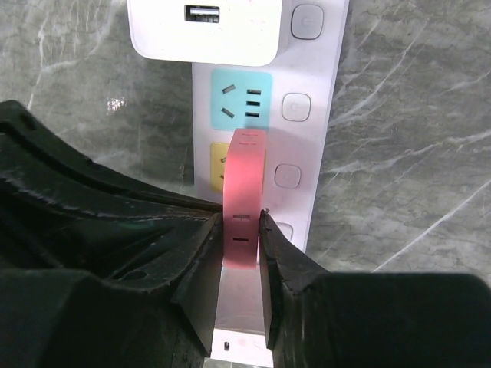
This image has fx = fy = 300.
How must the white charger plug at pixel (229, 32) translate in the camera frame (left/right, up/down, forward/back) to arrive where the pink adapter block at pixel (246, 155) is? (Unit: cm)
0.5 right, 3.9 down, 3.0 forward
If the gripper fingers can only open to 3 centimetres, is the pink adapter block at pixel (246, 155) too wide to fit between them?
No
